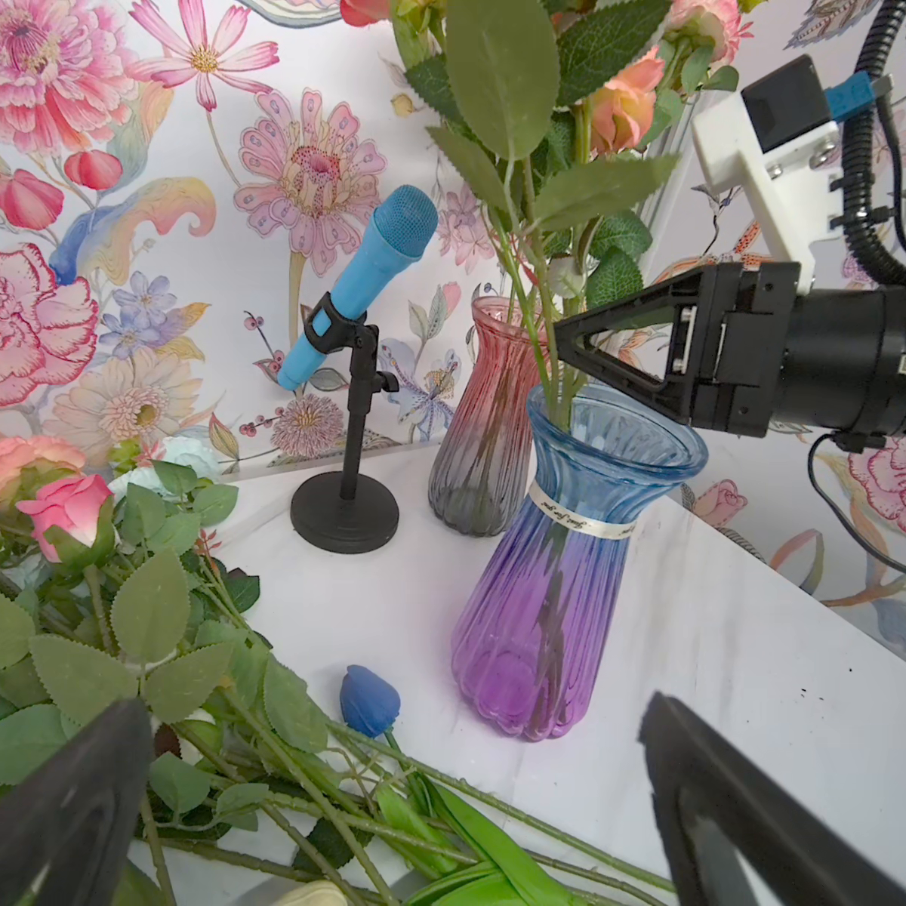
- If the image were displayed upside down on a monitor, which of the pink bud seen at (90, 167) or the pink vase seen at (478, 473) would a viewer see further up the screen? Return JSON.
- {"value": "the pink vase"}
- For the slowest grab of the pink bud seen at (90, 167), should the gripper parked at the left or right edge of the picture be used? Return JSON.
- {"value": "right"}
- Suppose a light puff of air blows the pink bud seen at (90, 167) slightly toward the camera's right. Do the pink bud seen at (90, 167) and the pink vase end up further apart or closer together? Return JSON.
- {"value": "closer together"}
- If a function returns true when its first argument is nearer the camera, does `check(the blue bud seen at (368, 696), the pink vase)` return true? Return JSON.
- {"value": "yes"}
